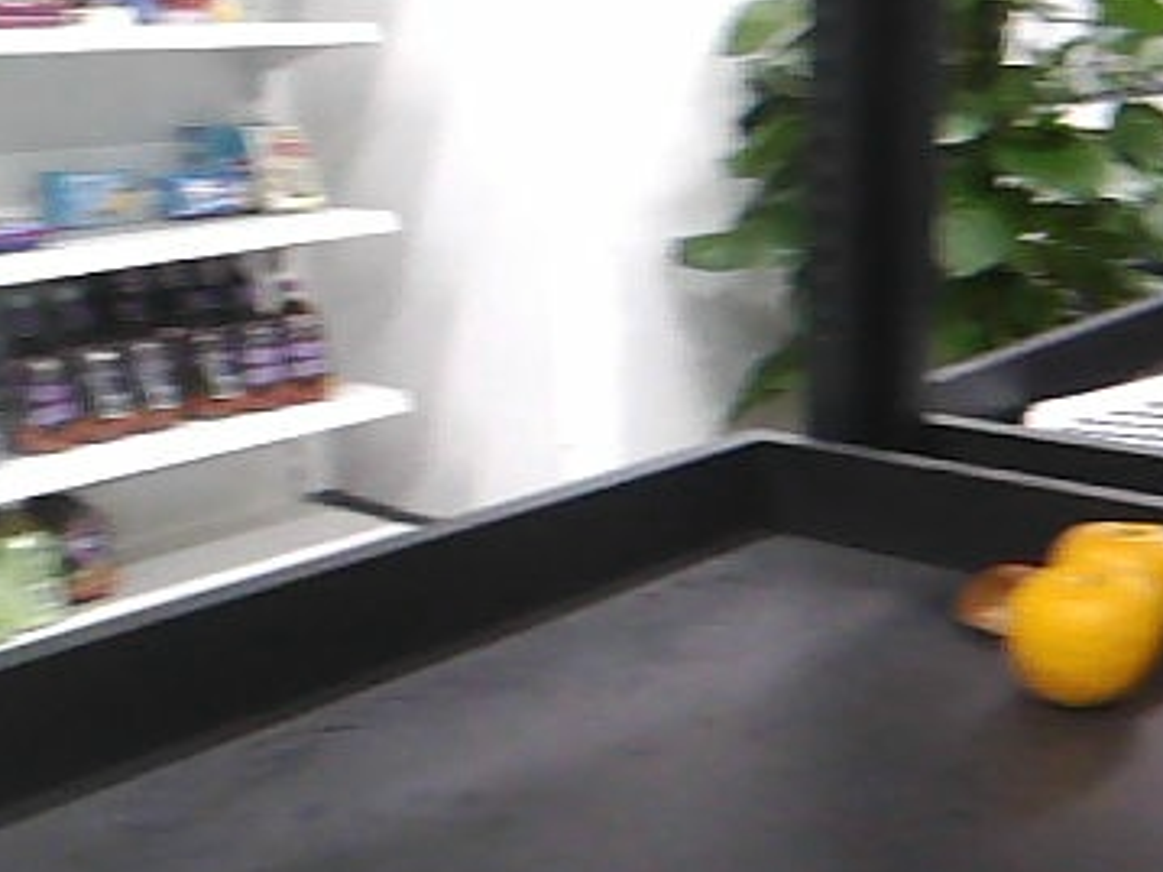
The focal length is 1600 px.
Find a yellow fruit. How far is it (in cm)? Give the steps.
Pixel: (1086, 636)
Opposite edges: (1086, 568), (1086, 705)
Apparent span = 705 - 568 = 137 px
Physical span ≈ 7.6 cm
Distance = focal length · physical span / apparent span = 1600 · 7.6 / 137 = 88.8 cm
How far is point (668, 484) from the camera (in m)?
1.112
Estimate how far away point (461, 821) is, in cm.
76.2
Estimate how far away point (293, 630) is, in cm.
88.6
